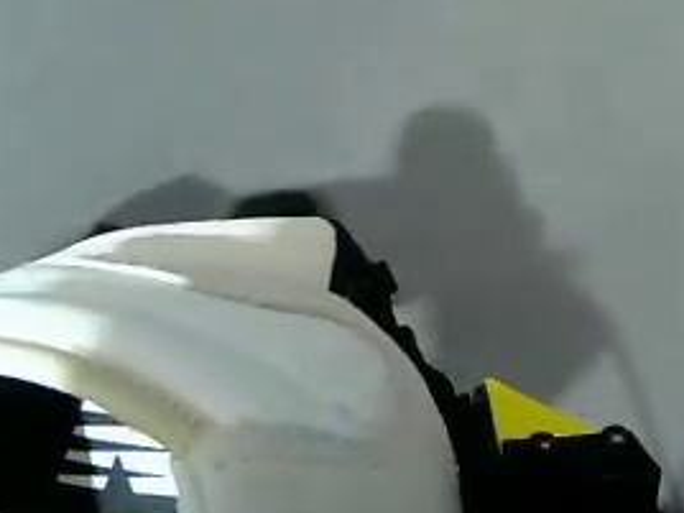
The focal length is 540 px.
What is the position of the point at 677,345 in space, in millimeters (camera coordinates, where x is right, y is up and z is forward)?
(280, -85, 394)

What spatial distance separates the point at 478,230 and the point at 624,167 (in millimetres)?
128

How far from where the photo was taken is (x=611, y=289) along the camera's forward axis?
0.392 metres

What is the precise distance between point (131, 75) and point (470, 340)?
0.343 meters

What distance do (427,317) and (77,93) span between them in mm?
342

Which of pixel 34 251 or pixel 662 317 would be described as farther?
pixel 34 251

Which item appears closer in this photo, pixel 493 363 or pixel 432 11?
pixel 432 11

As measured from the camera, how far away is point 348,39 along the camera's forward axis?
1.251ft

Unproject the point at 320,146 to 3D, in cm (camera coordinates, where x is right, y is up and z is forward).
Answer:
(-1.7, 8.0, 39.6)

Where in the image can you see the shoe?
[177,422]

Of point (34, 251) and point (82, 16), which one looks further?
point (34, 251)

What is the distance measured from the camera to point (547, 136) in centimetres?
37.8

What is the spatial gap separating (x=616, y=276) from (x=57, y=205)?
470mm

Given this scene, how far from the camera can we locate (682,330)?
0.392 meters

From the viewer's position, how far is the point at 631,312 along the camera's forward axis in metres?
0.394

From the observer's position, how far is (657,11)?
351 millimetres

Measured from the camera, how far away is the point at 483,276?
1.313ft

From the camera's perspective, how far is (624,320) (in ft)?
1.297
